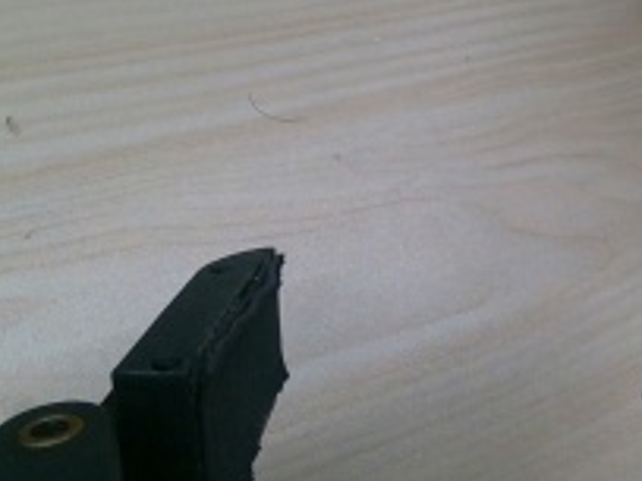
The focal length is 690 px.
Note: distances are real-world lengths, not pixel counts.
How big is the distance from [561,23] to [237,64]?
0.288 feet

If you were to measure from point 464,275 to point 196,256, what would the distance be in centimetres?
5.5

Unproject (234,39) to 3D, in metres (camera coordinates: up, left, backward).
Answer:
(0.049, 0.020, -0.174)

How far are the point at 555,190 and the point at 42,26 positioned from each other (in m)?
0.127

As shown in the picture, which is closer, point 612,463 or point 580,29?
point 612,463

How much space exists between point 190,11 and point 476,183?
3.33 inches

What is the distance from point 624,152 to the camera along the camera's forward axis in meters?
0.159

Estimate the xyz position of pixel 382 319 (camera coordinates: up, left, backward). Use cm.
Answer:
(-1.6, -1.3, -13.5)

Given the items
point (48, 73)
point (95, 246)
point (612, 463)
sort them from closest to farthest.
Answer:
point (612, 463), point (95, 246), point (48, 73)

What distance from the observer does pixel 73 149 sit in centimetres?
15.5

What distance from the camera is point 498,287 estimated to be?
139mm

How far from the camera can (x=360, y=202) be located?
14.9cm

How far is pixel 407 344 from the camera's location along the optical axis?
13.2 cm

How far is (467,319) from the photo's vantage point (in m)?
0.135

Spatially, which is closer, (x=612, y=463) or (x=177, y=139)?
(x=612, y=463)

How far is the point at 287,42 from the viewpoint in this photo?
0.174 m

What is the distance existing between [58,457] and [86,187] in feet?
0.309

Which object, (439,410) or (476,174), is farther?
(476,174)

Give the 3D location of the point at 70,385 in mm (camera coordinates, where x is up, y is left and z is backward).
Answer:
(-26, 44, -127)

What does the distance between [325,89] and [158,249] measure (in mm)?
56

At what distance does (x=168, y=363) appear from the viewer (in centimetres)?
7.1

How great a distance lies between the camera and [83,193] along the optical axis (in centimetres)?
14.9

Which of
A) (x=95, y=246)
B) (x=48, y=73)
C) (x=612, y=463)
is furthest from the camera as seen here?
(x=48, y=73)
